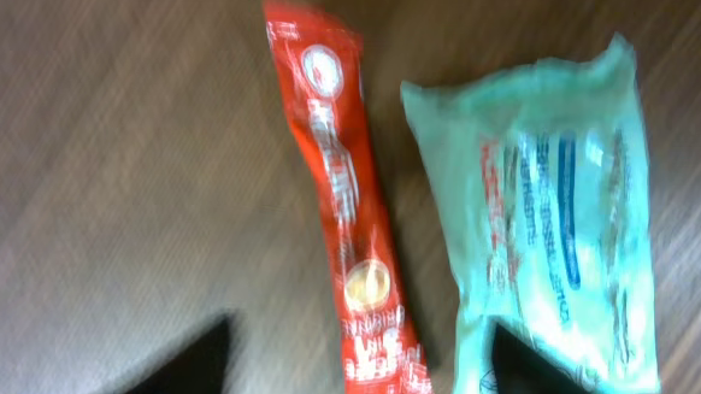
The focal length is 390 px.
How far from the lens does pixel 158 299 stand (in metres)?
0.159

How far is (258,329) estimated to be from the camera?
15.9cm

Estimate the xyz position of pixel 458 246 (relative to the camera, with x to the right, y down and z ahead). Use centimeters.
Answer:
(3.8, 1.7, 13.5)

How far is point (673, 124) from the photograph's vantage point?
14.8 cm

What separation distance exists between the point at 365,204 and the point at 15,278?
14.5 centimetres

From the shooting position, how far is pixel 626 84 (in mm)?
139

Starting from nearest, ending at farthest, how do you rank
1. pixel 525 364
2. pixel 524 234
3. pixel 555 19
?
pixel 525 364, pixel 524 234, pixel 555 19

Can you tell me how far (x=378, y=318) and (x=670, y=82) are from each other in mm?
146

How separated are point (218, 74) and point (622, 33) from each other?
158 mm

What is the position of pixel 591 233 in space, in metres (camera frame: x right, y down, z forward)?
(0.079, 0.012, 0.126)

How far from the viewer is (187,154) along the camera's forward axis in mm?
155

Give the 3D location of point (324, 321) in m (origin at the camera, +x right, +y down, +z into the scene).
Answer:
(-0.010, 0.050, 0.158)

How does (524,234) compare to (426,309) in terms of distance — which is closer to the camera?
(524,234)

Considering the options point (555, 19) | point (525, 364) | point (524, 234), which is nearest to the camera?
point (525, 364)

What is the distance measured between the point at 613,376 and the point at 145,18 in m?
0.218

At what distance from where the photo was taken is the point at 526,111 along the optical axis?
126mm

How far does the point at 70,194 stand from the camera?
0.157 metres

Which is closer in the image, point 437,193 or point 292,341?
point 437,193

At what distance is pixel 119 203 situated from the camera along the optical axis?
157 mm

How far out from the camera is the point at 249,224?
156mm

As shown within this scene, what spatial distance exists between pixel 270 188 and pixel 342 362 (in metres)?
0.076

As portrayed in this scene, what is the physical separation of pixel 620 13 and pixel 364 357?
0.166 meters
